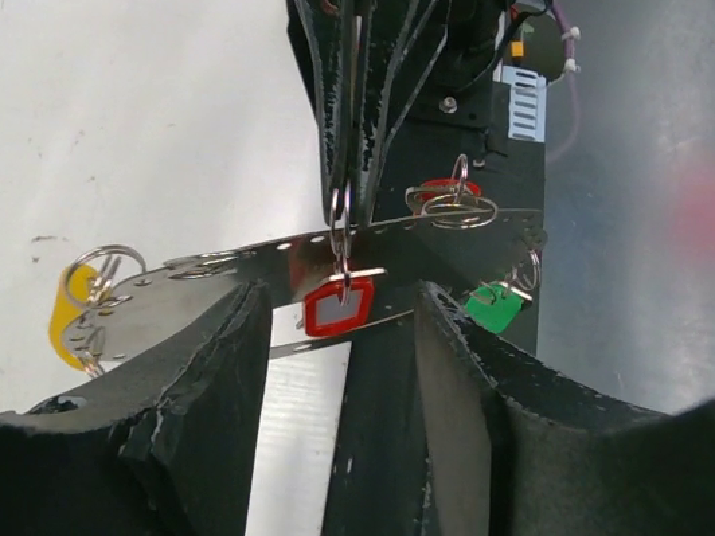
how far ahead of the gripper tips is the red tag located at column 332, row 317 along its axis
Report lengths in centimeters. Reply in plain English. That'd be 0.9 cm.
Tell me if the tool tip is pointed at the red tag located at column 332, row 317 with no more than 3.8 cm of miss. Answer yes or no. Yes.
